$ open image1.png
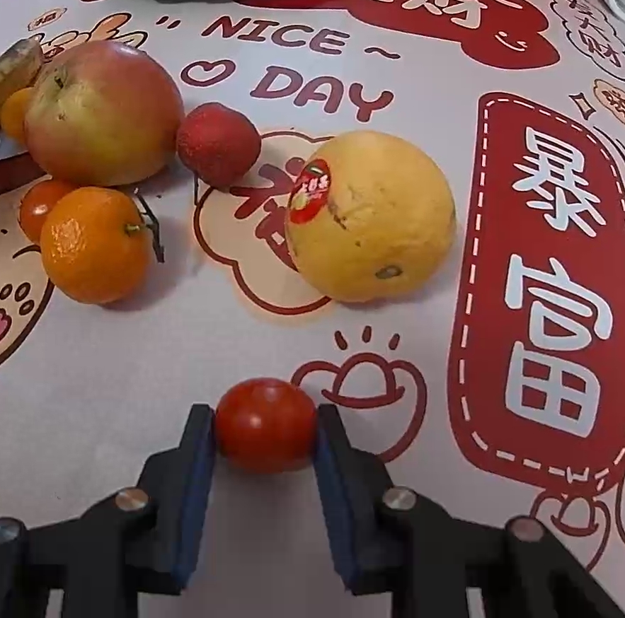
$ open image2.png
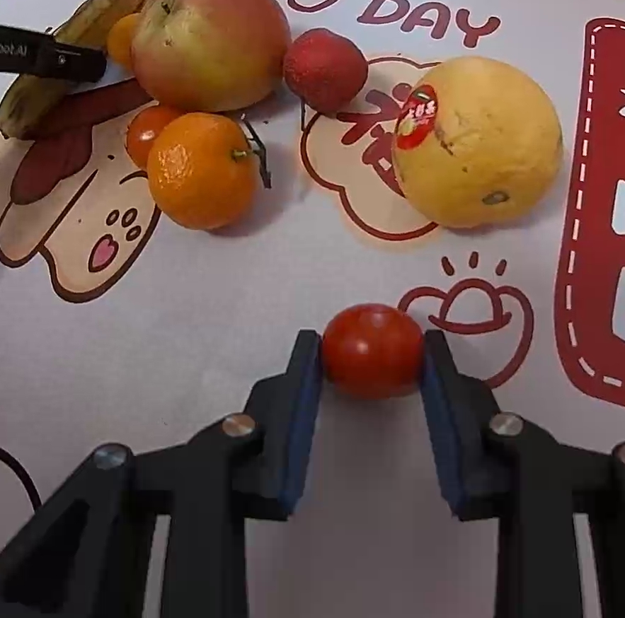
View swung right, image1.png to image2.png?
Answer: no
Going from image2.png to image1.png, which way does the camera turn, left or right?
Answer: right
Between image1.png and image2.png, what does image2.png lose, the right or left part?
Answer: right
